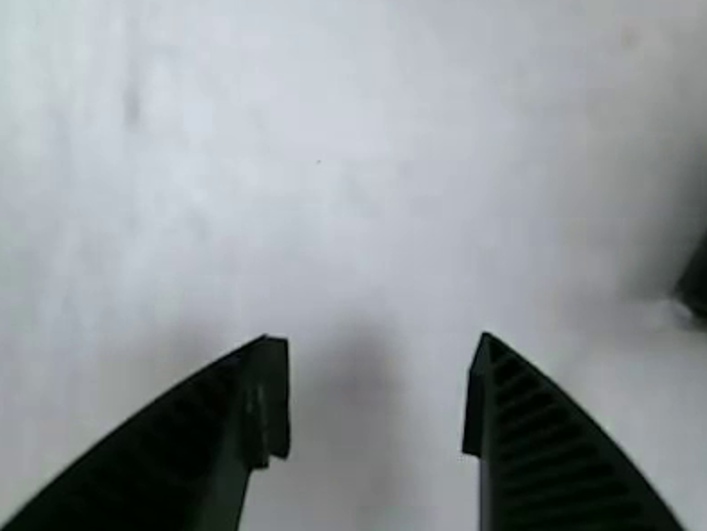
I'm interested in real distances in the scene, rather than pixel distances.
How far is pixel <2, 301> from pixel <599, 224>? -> 127 mm.
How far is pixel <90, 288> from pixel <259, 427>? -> 71 mm.
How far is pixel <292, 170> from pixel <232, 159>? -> 14 mm.
